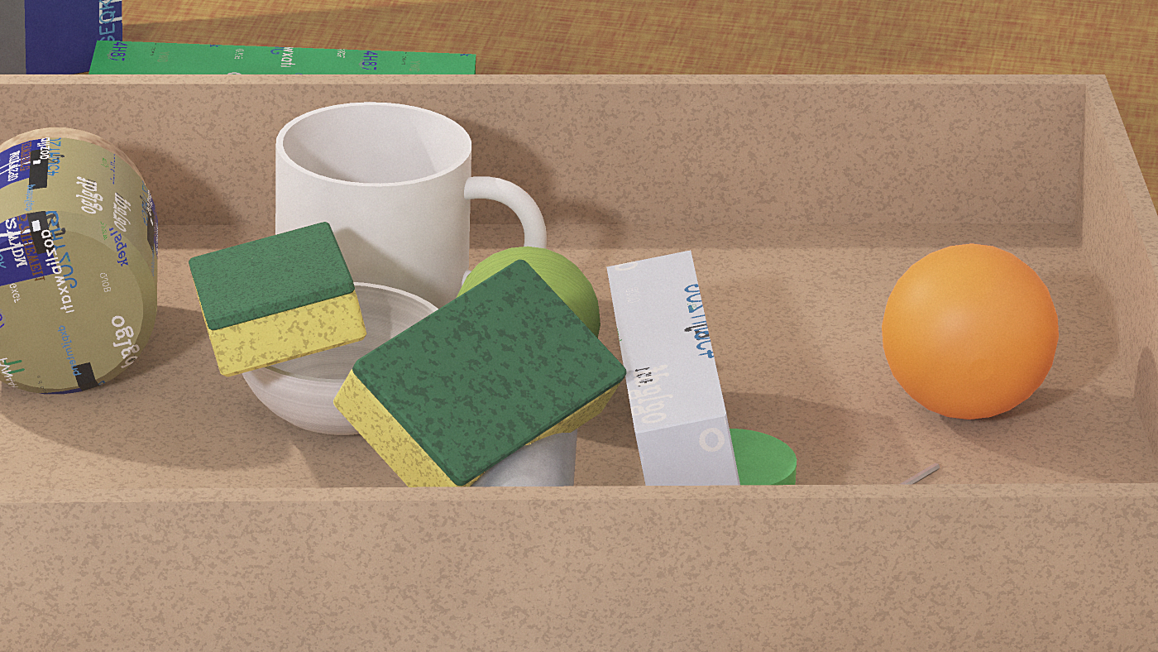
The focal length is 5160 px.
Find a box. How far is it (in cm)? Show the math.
Pixel: (672, 373)
Edges: (627, 385), (716, 367)
Apparent size = sqrt((716 - 627)^2 + (385 - 367)^2) = 91 px
Actual size ≈ 3.7 cm
Distance from the camera = focal length * actual size / apparent size = 5160 * 3.7 / 91 = 209.8 cm
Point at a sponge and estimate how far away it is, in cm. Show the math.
Pixel: (479, 381)
Edges: (433, 313), (518, 449)
Apparent size = sqrt((518 - 433)^2 + (449 - 313)^2) = 160 px
Actual size ≈ 6.9 cm
Distance from the camera = focal length * actual size / apparent size = 5160 * 6.9 / 160 = 222.5 cm
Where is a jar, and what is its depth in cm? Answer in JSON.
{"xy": [73, 261], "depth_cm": 221.1}
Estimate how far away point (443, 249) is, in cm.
228.4
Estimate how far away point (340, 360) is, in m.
2.263
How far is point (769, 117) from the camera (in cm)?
239.2
